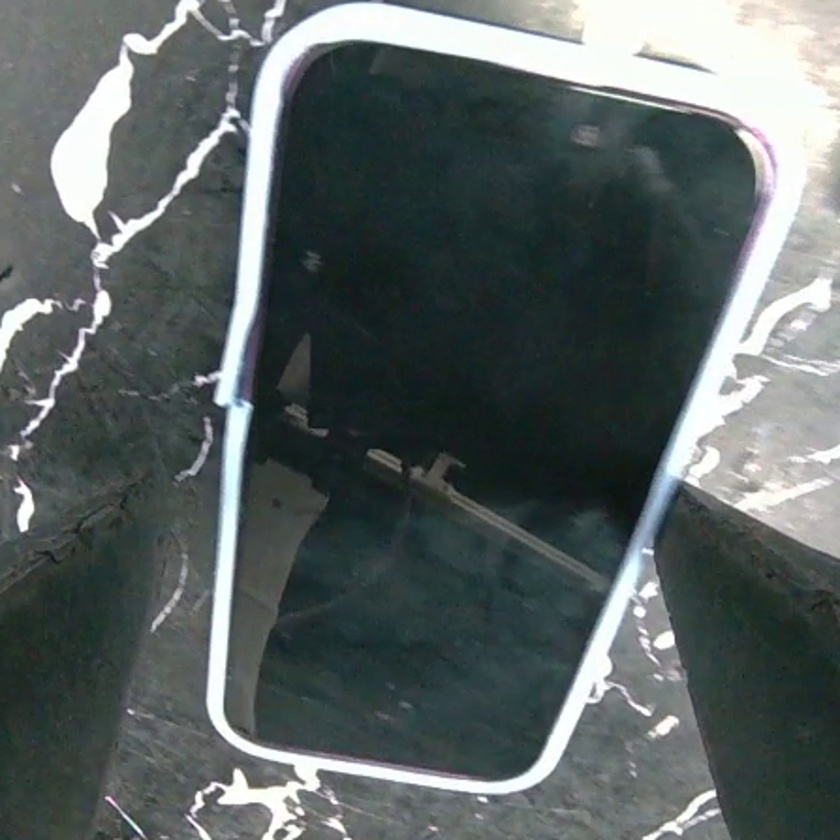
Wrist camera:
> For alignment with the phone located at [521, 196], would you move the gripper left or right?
right
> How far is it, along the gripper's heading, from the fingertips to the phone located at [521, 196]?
12 mm
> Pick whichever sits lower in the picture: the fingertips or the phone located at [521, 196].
the fingertips
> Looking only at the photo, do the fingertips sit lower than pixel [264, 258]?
yes
